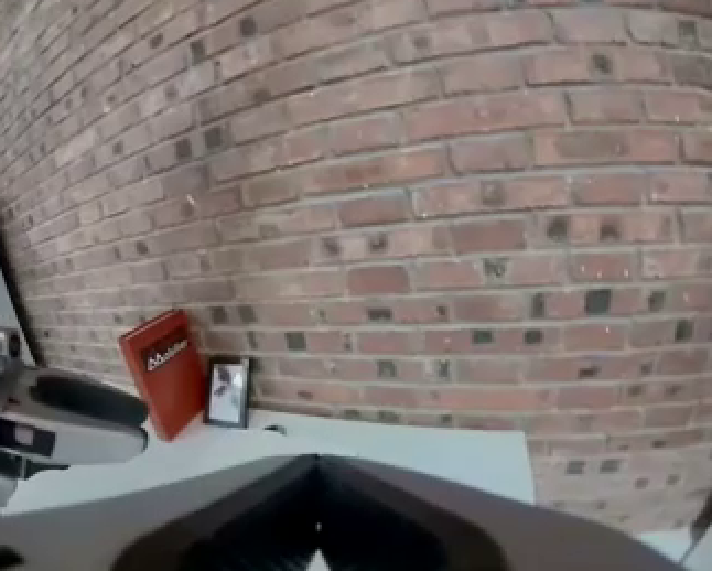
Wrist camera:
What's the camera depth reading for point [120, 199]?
65.6 centimeters.

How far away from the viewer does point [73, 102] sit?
60.6 centimeters.

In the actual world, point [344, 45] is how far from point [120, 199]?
59.2 centimeters.

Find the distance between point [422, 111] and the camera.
46.3 centimeters.

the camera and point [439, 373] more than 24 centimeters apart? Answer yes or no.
Yes.

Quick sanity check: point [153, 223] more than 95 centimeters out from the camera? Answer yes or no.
No.

